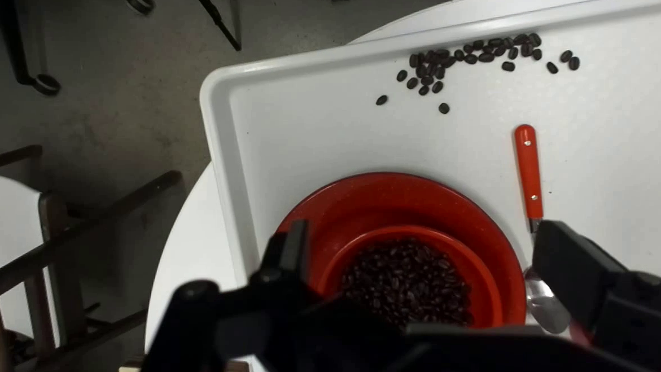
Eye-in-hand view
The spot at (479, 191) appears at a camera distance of 39 cm.
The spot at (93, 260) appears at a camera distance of 145 cm.
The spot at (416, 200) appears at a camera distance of 38 cm.
